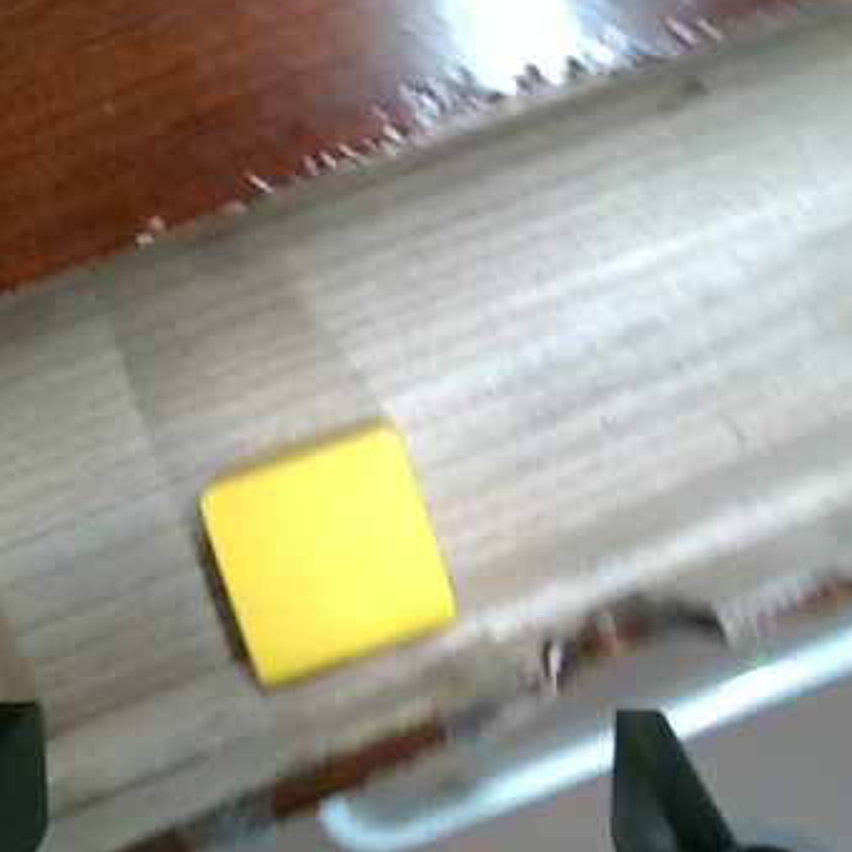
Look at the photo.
- Robot, how far forward along the gripper's pointing direction is the block from your fingertips? Measure in m.
= 0.063
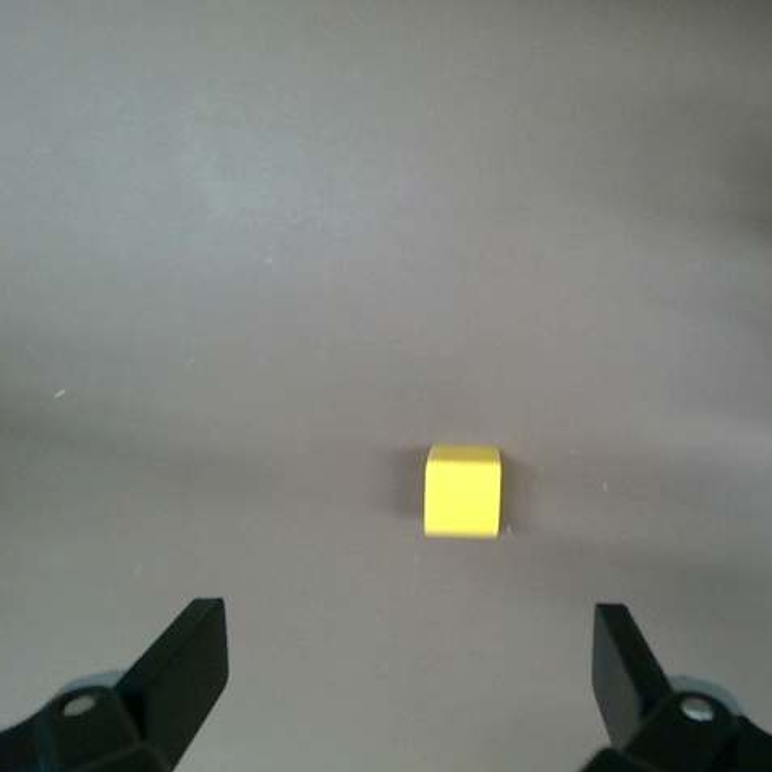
- Robot, how far forward along the gripper's pointing direction is the block from your fingertips? Measure in m.
= 0.242
